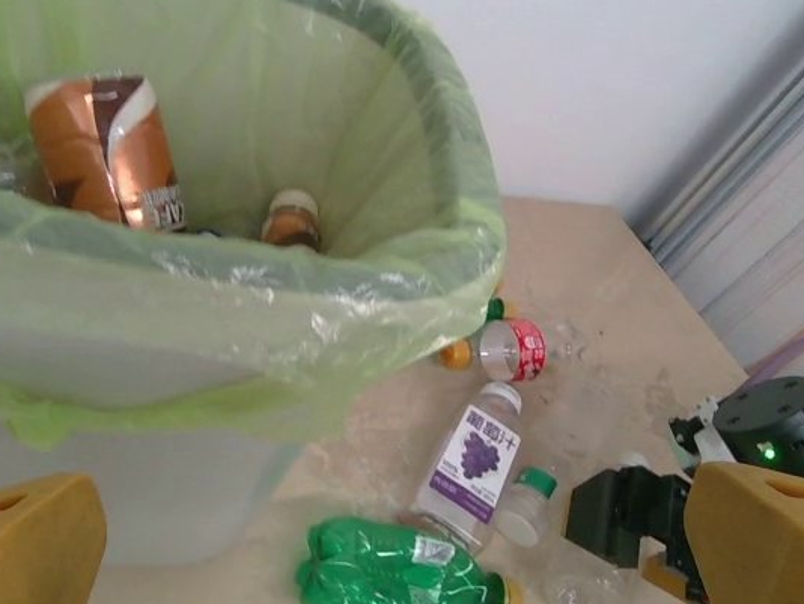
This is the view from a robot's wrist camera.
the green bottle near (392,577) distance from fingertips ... 33 cm.
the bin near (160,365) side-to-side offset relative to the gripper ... Left: 6 cm.
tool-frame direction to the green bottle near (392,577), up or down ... Down.
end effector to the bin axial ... 6 cm.
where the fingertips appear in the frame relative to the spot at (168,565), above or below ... Above.
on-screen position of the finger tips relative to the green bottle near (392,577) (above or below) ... Above.
